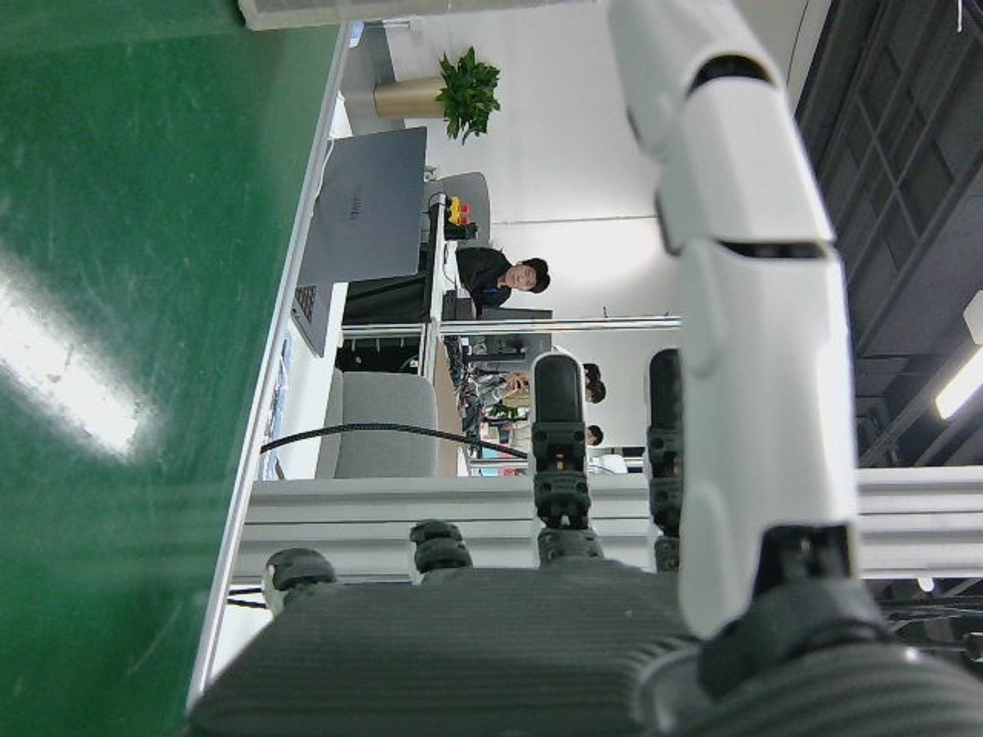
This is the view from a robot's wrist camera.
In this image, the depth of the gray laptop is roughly 112.4 centimeters.
